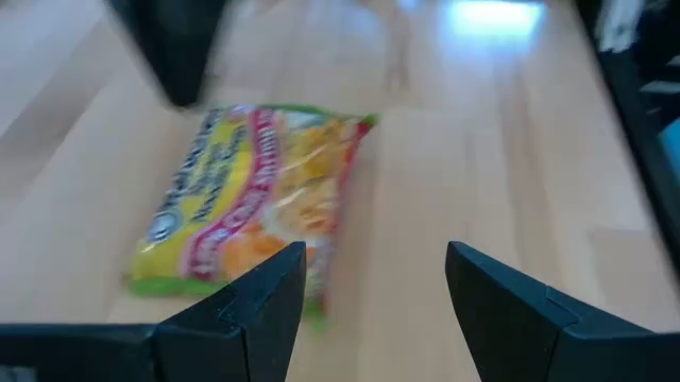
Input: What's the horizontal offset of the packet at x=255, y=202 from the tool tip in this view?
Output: Left: 2.4in.
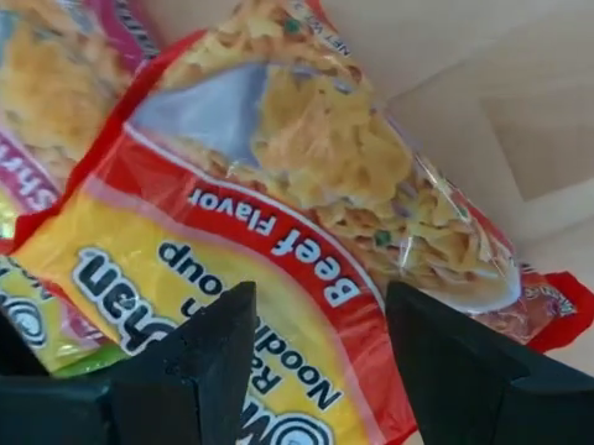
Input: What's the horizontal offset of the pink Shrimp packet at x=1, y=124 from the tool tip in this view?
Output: Left: 4.0in.
